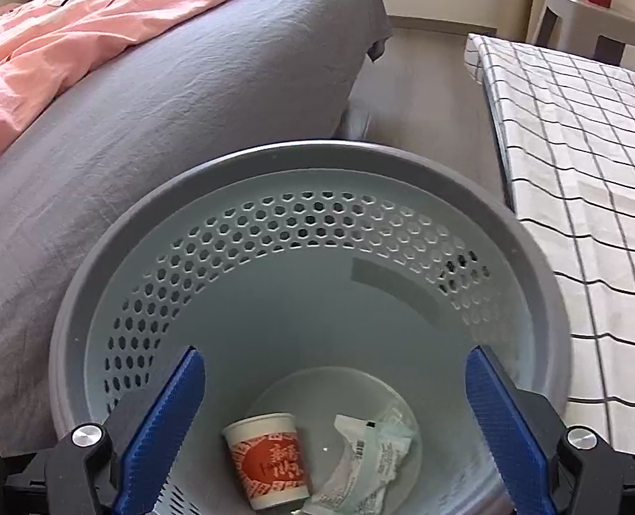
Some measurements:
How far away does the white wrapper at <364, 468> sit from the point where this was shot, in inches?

13.0 inches or so.

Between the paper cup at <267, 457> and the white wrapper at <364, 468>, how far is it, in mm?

Roughly 86 millimeters.

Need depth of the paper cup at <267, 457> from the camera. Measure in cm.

The depth is 32.7 centimeters.

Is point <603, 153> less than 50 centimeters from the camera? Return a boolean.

true

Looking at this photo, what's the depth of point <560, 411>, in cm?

The depth is 13.9 centimeters.

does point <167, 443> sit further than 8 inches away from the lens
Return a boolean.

false

